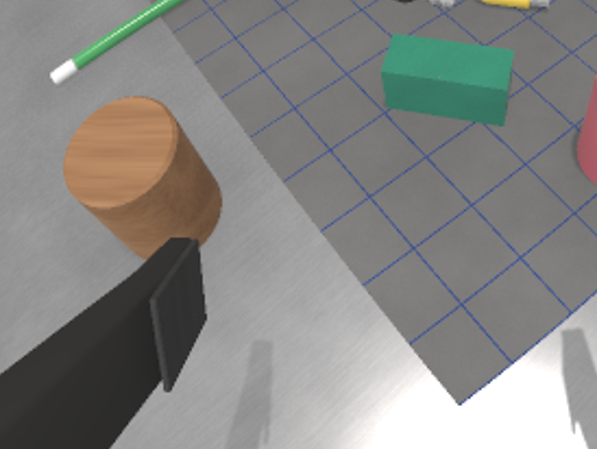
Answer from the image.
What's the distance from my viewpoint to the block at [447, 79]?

23 cm

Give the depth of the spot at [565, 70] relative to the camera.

25 cm

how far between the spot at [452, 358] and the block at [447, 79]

10 cm

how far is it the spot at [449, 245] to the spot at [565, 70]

10 cm

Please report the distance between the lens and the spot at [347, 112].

26 cm

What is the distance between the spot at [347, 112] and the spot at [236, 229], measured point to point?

7 cm

